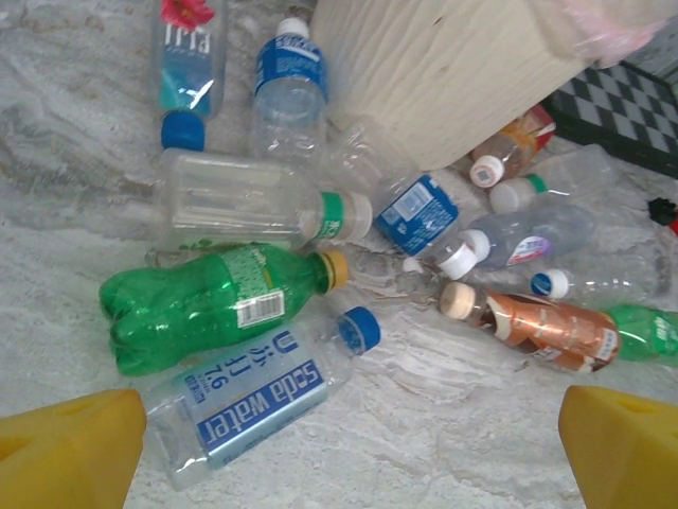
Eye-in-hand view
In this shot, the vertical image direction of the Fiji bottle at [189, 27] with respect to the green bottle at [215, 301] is up.
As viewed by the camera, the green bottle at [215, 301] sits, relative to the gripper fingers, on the left.
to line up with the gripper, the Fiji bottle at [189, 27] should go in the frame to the right.
